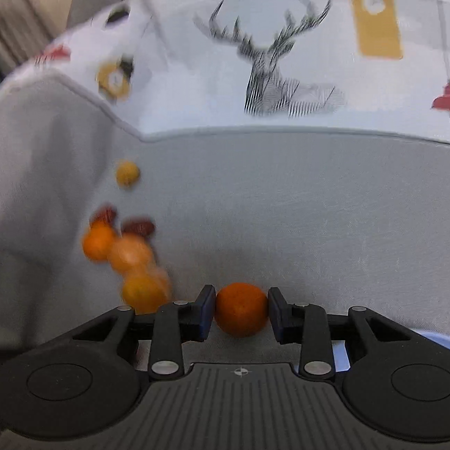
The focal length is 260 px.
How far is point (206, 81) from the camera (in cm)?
32.5
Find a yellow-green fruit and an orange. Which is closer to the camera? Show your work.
Yellow-green fruit: pixel (127, 172), depth ≈ 26.4 cm
Orange: pixel (241, 303), depth ≈ 13.1 cm
Comparison: 13.1 < 26.4
Answer: orange
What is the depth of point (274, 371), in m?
0.06
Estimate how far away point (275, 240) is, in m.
0.20
